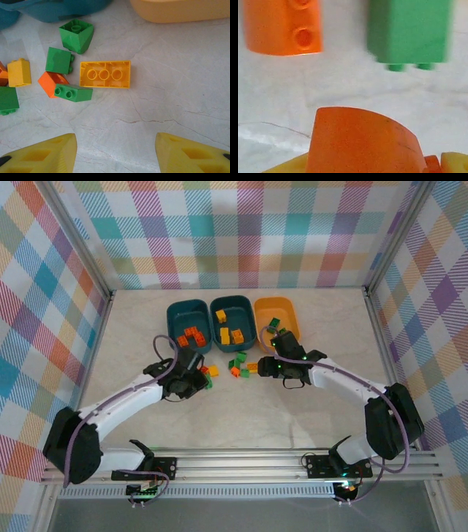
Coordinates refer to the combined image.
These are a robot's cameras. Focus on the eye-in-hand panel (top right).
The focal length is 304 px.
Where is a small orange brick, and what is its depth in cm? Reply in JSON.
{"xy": [282, 14], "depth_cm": 11.8}
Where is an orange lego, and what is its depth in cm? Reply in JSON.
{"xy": [364, 164], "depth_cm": 6.7}
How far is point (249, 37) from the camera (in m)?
0.13
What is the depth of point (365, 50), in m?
0.17
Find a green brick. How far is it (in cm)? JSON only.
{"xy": [411, 20], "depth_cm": 13.6}
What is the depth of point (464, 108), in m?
0.20
